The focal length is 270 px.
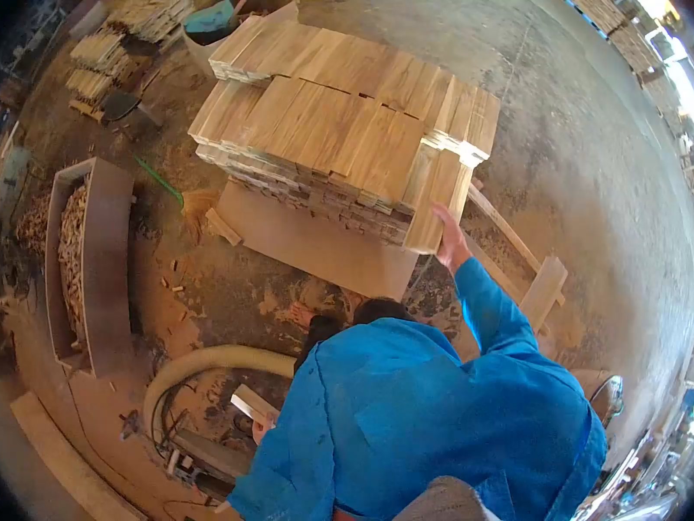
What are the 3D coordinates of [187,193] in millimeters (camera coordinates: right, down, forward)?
(-995, -420, 1420)

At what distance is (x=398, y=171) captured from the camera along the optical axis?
0.638 m

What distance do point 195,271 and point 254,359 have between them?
2.077 ft

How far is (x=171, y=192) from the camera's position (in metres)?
1.419

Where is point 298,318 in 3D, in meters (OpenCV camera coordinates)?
(-0.268, 0.320, 1.449)

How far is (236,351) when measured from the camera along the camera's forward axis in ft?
4.726

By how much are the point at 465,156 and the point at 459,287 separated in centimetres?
41.9

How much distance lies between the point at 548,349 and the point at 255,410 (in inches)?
79.45

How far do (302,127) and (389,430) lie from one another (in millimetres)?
666

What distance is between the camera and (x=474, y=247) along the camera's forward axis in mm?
1551

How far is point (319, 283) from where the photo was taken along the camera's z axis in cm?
145.4

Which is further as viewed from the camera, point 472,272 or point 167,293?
point 167,293

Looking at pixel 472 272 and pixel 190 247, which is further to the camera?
pixel 190 247

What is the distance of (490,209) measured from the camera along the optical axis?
4.611ft

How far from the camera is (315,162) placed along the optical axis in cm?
62.6

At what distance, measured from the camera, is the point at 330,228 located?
96.10 inches

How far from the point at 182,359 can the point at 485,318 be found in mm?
1720

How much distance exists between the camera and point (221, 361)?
4.697 ft

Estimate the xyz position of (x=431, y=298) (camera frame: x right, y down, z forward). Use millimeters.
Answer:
(507, 228, 1536)

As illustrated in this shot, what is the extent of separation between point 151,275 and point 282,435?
5.313ft
